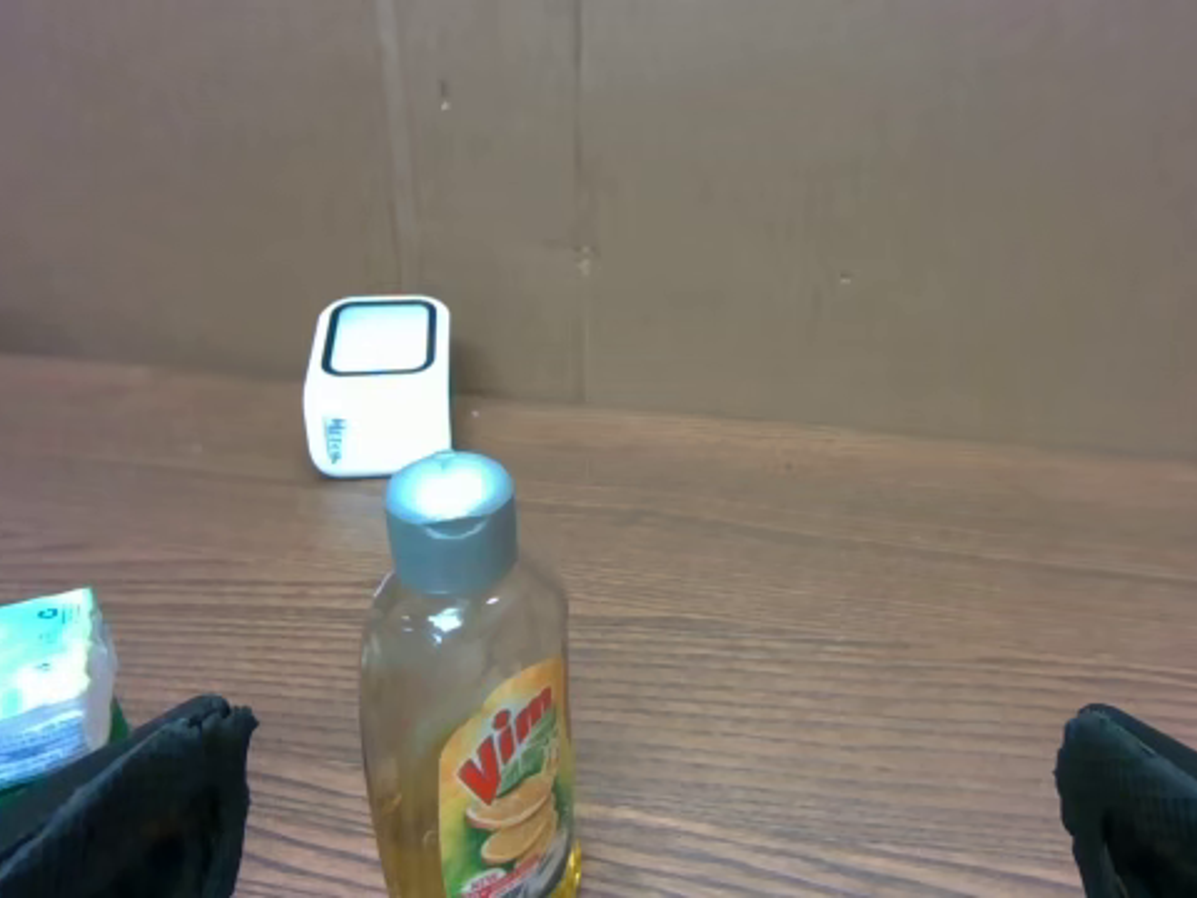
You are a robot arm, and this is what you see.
- Suppose the white barcode scanner and a cup placed at the exact middle of the image trade positions. Which way does the cup travel, right or left?
- Left.
- With only the camera's flash lighting them and equally reflective surfaces, which should I tell someone will look dimmer, the bottle @ 462,662 or the white barcode scanner?
- The white barcode scanner.
- Which vertical rule-of-thirds line is the white barcode scanner nearer to: left or right?
- Left.
- A curtain is lowered over the photo from its top edge. Which of the bottle @ 462,662 or the white barcode scanner gets covered first?
- The white barcode scanner.
